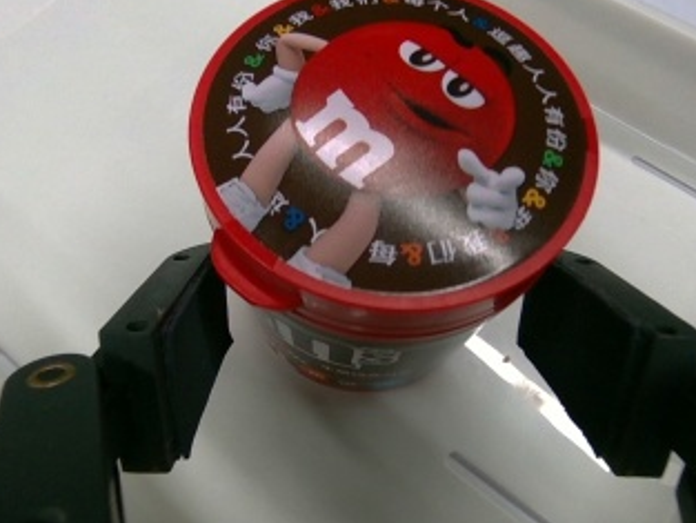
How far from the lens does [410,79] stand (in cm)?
7.6

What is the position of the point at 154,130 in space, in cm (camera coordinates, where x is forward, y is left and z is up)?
(16.0, 6.5, 4.4)

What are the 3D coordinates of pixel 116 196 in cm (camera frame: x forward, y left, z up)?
(15.0, 7.3, 2.0)

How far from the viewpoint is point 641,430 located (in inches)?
2.79

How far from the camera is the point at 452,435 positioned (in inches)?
5.05

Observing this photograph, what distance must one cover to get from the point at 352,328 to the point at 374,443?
0.069 m

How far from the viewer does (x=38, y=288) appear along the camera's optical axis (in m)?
0.138

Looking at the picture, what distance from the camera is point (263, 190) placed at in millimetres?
69

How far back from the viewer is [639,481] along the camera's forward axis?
12.5cm

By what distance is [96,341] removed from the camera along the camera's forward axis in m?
0.133

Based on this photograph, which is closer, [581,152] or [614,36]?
[581,152]

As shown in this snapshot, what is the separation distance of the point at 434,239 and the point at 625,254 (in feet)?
0.366

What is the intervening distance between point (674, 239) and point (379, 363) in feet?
0.400

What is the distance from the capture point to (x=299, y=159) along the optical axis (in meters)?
0.070

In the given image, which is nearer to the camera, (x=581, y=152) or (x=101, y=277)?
(x=581, y=152)

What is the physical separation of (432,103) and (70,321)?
0.386 feet

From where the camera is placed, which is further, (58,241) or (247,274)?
(58,241)

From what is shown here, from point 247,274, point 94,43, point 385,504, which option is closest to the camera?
point 247,274

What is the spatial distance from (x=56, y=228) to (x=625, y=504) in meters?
0.176

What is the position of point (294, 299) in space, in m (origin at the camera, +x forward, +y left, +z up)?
(0.067, 0.007, -0.005)

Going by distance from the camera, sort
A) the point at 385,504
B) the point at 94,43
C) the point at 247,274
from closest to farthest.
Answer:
the point at 247,274 → the point at 385,504 → the point at 94,43

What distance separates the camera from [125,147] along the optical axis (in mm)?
157
